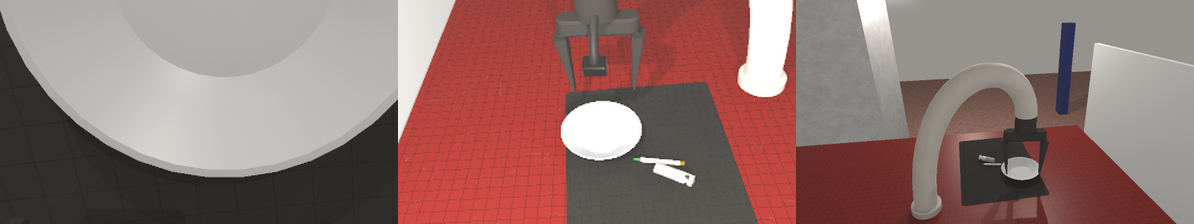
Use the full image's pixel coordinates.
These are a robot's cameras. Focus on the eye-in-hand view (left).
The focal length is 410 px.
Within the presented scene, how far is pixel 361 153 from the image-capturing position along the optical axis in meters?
0.17

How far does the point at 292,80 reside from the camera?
0.485ft

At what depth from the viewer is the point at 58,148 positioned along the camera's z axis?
17.3 centimetres

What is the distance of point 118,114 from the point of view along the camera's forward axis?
146mm

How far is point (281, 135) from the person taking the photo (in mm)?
145

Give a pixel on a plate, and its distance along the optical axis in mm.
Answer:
[225,21], 146 mm

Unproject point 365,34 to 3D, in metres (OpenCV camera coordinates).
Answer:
(0.056, -0.026, 0.136)

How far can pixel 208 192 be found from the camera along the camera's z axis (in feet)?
0.58

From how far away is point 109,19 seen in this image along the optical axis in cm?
14.7

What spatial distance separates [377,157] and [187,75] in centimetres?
8.4

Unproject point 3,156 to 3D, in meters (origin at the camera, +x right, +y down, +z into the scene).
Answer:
(-0.080, 0.018, 0.176)

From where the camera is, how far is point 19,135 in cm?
17.2
